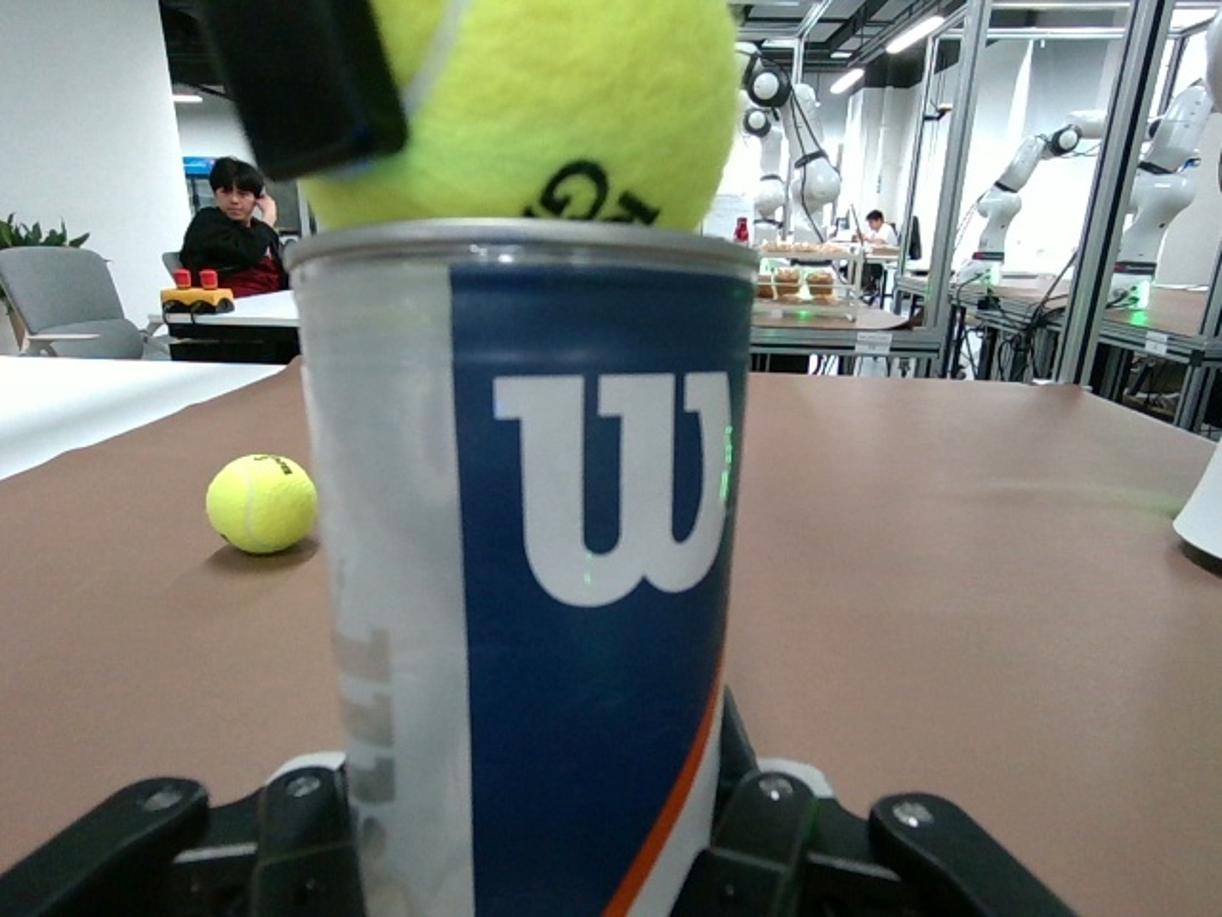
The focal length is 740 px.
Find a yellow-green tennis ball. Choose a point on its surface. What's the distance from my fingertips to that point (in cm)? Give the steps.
Where the fingertips would meet: at (570, 746), depth: about 16.4 cm
Yellow-green tennis ball: at (260, 501), depth: about 47.3 cm
Forward = object depth - fingertip depth = 47.3 - 16.4 = 30.9 cm
Right of the fingertips: about -21.8 cm
Down from the fingertips: about -4.0 cm
Total distance = sqrt(forward^2 + right^2 + down^2) = sqrt(30.9^2 + (-21.8)^2 + (-4.0)^2) = 38.0 cm
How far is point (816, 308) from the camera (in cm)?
192.4
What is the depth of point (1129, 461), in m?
0.726
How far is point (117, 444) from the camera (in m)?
0.736
